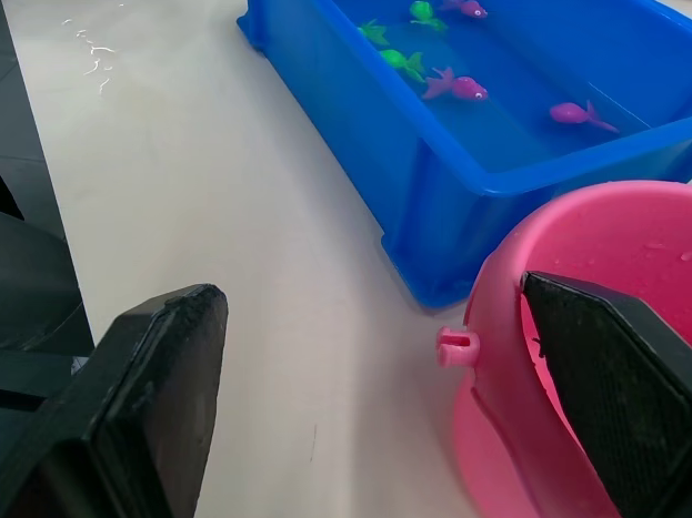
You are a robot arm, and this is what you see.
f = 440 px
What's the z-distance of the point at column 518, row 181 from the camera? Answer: 15.2 centimeters.
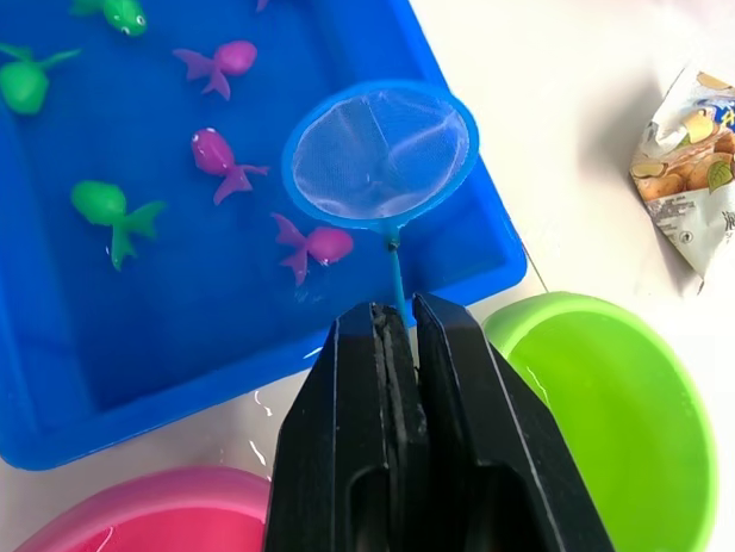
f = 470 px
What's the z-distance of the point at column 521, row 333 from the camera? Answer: 17.4 centimeters.
